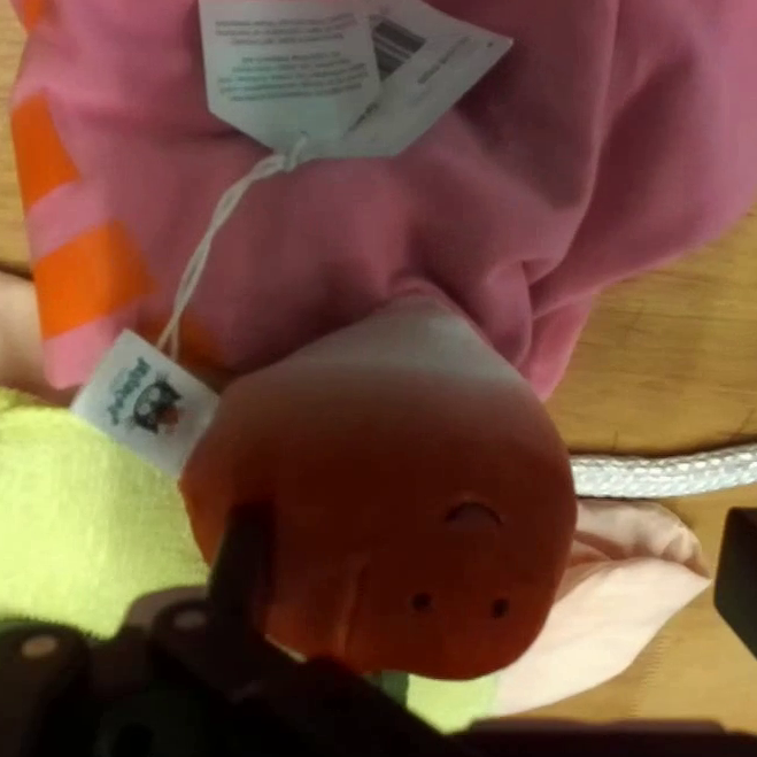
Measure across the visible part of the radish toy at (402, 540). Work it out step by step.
Real size ≈ 6.7 cm
Edges: (309, 347), (469, 678)
Apparent size = √((469 − 309)² + (678 − 347)²) = 368 px
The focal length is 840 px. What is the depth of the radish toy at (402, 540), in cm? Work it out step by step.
Depth = focal length × real size / apparent size = 840 × 6.7 / 368 = 15.3 cm
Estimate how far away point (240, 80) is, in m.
0.16
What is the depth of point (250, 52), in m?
0.16
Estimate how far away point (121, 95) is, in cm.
15.8
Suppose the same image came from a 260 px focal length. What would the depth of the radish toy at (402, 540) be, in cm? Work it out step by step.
Depth = focal length × real size / apparent size = 260 × 6.7 / 368 = 4.7 cm
